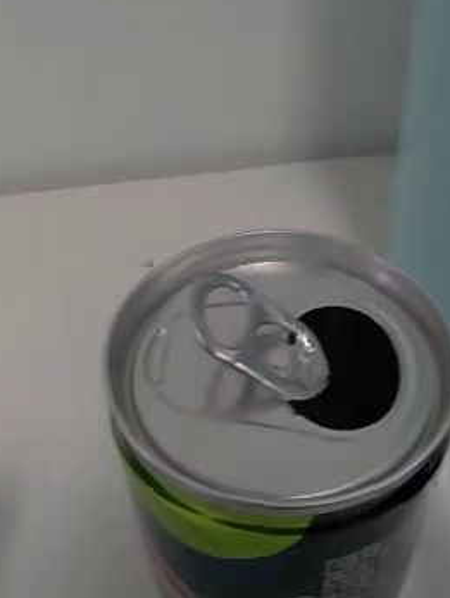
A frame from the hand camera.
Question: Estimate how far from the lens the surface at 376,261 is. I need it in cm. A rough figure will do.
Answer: 11 cm.

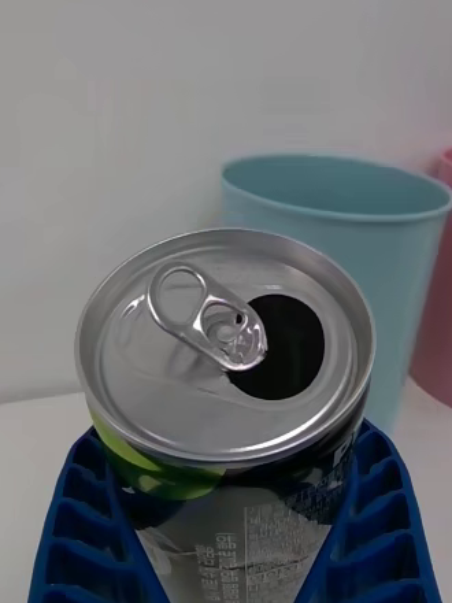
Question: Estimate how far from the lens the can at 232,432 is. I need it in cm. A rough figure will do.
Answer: 10 cm.

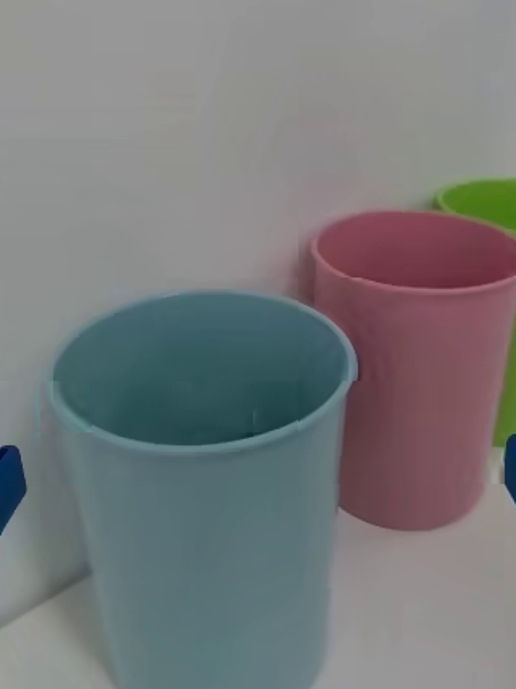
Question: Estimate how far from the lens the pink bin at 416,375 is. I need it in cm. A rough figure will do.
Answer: 46 cm.

